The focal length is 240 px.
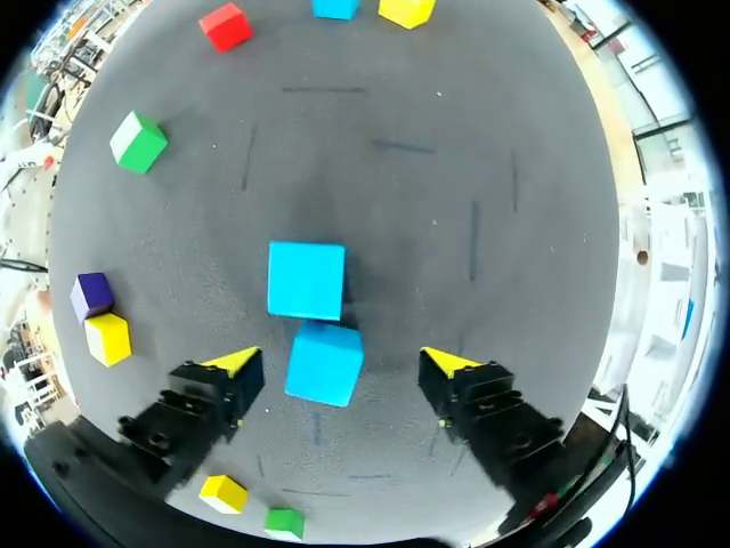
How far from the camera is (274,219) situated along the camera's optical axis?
120 mm

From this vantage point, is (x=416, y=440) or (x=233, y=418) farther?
(x=416, y=440)

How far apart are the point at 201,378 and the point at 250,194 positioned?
0.095 meters

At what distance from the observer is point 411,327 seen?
0.408 feet

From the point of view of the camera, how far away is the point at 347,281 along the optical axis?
4.82 inches

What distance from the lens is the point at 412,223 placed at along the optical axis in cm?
12.1

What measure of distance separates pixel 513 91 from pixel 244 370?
9.48 inches

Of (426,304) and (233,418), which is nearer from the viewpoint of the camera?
(233,418)

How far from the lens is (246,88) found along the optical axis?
114 mm

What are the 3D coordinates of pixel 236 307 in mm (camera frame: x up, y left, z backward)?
(-23, 63, -122)

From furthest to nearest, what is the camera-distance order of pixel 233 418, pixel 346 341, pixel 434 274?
pixel 434 274
pixel 346 341
pixel 233 418

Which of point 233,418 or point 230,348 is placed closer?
point 233,418

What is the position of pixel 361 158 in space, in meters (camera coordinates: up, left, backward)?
(0.057, -0.006, -0.118)

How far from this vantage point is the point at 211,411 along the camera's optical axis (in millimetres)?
54

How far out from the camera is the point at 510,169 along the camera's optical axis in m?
0.118

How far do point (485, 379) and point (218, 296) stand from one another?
134 mm

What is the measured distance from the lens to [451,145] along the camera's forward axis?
117 mm

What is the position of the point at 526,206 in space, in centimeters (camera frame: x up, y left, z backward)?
(3.8, -11.2, -12.0)

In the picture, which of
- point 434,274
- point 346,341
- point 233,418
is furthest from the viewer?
point 434,274

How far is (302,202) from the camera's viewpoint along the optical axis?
0.392 feet

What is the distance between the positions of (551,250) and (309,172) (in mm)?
163

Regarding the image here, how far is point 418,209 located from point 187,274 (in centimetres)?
13.7

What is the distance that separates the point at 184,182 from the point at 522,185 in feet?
0.701
